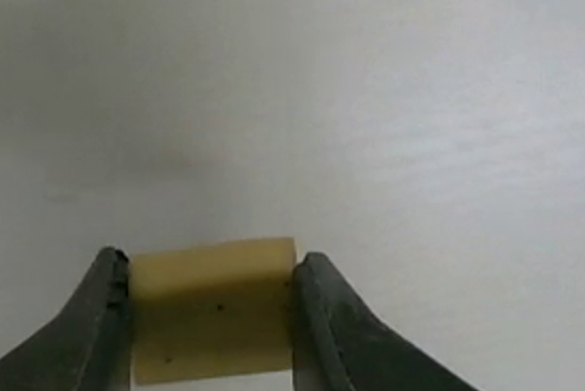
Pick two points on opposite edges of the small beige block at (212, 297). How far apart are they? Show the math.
Physical size ≈ 2.2 cm
Edges: (208, 246), (220, 375)
Size in pixels = √((220 − 208)² + (375 − 246)²) = 130 px
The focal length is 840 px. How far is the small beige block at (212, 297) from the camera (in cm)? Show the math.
Depth = focal length × physical size ÷ size in pixels = 840 × 2.2 ÷ 130 = 14.2 cm
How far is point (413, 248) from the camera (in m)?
0.19
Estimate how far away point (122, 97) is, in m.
0.17
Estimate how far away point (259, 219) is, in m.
0.19
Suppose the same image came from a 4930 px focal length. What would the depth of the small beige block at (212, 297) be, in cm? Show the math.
Depth = focal length × physical size ÷ size in pixels = 4930 × 2.2 ÷ 130 = 83.4 cm
